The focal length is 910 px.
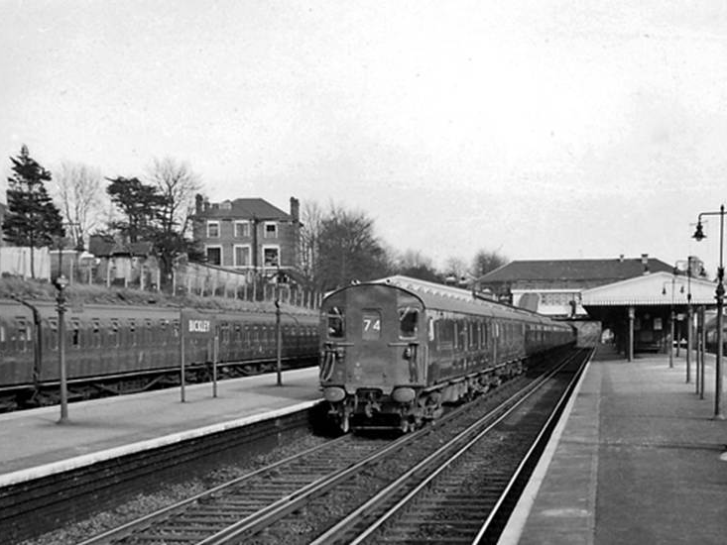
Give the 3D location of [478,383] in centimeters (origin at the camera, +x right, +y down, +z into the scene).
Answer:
(325, 316, 2551)

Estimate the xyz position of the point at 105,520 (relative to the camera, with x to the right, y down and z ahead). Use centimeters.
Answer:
(-309, 298, 1102)

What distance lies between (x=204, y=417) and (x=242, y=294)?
1690 inches

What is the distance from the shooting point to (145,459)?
12.2 metres

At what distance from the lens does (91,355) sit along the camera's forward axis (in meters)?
22.2

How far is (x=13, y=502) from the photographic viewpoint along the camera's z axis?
9.79m

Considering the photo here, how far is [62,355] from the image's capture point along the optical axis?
15.6 meters

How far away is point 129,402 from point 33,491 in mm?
10248

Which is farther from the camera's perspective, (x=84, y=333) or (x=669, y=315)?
(x=669, y=315)

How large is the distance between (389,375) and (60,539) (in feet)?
27.0

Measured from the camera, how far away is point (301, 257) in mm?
79677

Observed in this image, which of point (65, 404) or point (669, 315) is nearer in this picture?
point (65, 404)

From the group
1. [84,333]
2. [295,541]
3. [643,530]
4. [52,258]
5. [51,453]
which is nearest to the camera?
[643,530]

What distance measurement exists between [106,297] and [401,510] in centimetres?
2969

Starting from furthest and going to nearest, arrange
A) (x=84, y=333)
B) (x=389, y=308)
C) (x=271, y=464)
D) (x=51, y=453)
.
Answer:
(x=84, y=333), (x=389, y=308), (x=271, y=464), (x=51, y=453)

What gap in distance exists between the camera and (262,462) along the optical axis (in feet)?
50.1

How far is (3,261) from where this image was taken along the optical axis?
47.9 m

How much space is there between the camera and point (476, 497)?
1220cm

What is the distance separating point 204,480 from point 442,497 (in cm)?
369

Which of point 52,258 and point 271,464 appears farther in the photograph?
point 52,258

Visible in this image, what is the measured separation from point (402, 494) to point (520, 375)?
2648 centimetres

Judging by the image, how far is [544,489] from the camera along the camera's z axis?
1069 centimetres

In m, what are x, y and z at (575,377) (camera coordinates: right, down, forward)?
(8.94, 4.41, 37.84)
